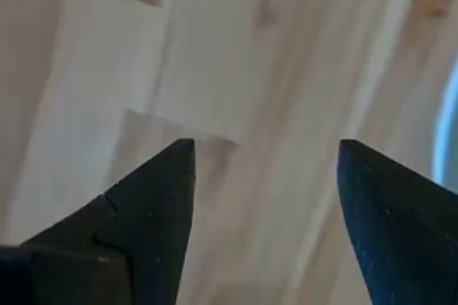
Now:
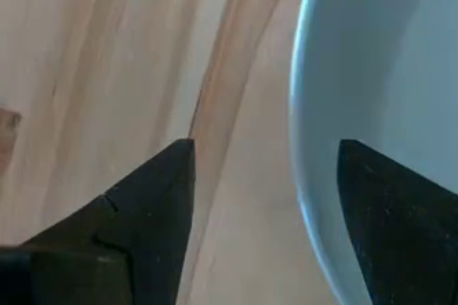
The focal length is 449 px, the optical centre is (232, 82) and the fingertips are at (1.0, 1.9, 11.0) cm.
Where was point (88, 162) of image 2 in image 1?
[277, 179]
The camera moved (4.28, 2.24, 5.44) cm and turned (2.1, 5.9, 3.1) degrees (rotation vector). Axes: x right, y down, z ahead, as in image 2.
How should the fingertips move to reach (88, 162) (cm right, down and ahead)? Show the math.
Same point in image 1: (277, 179)
Lens distortion: small
Without the rotation = (277, 179) rotated by (-2.1, -5.9, -3.1) degrees = (236, 194)
Disparity in x = 236 − 88 = 148 px
Pixels from centre = 236 − 232 = 4 px
Depth = (focal length × move right − pixels from centre × move ahead) / disparity = (449 × 4.28 − 4 × 5.44) / 148 = (1921.72 − 21.76) / 148 = 1899.96 / 148 = 12.8 cm
Right of the camera = (x − centre x) × depth / focal length = (88 − 232) × 12.8 / 449 = -4.1 cm
Down from the camera = (y − centre y) × depth / focal length = (162 − 82) × 12.8 / 449 = 2.3 cm
Offset = (right, down, depth) − fingertips = (-4.1, 2.3, 12.8) − (1.0, 1.9, 11.0) = (-5.1, 0.4, 1.8) cm
Between the fingers? no
